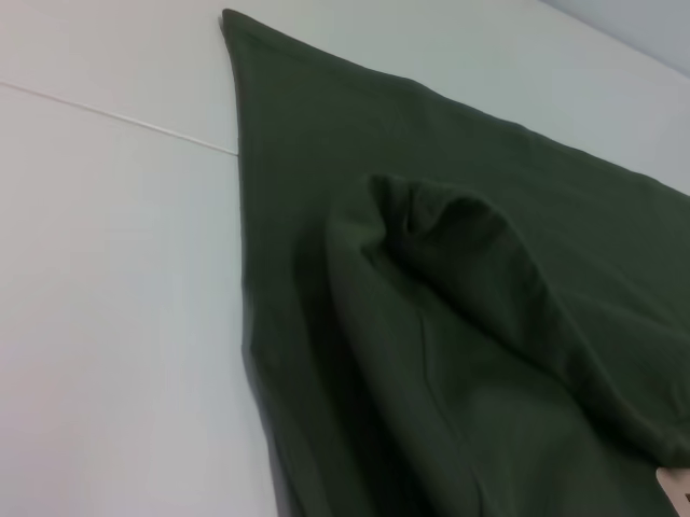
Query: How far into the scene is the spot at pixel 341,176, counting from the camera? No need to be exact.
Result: 0.34 m
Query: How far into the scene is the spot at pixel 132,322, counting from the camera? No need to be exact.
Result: 0.22 m
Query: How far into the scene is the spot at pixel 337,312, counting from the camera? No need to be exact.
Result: 0.25 m
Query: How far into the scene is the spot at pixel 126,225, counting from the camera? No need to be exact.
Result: 0.25 m
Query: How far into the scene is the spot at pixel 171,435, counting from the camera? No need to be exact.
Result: 0.19 m
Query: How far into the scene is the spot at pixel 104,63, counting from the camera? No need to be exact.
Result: 0.32 m
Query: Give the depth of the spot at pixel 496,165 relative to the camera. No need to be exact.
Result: 0.44 m
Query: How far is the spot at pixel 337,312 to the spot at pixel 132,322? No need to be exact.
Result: 0.08 m
